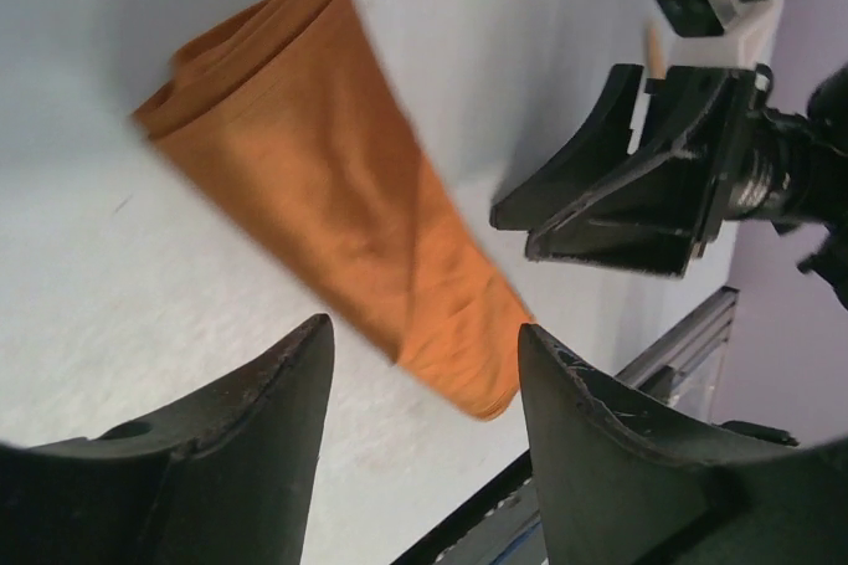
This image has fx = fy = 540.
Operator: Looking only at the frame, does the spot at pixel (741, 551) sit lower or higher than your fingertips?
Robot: Lower
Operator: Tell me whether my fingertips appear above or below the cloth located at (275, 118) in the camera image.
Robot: Below
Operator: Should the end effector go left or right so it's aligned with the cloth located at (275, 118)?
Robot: Left
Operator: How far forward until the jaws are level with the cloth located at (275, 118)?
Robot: 7.7 cm
